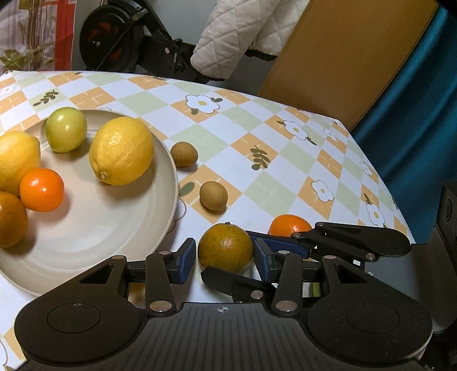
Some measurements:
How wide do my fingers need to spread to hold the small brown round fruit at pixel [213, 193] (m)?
0.026 m
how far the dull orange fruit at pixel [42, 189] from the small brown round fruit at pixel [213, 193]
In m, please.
0.148 m
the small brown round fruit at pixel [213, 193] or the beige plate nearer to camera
the beige plate
